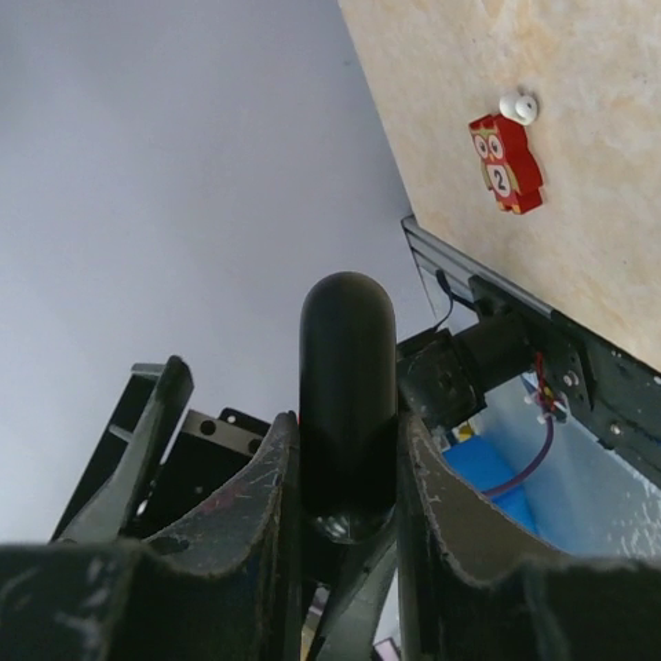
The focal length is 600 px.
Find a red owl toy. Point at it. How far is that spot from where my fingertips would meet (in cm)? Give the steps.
Where the fingertips would meet: pixel (359, 417), depth ≈ 14.9 cm
Red owl toy: pixel (514, 182), depth ≈ 41.4 cm
Ahead = object depth − fingertip depth = 41.4 − 14.9 = 26.5 cm
Right of the fingertips ≈ 10.1 cm
Down from the fingertips ≈ -12.6 cm
Distance = √(ahead² + right² + down²) = √(26.5² + 10.1² + (-12.6)²) = 31.0 cm
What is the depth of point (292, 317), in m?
0.82
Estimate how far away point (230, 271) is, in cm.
76.6
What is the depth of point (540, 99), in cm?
37.1
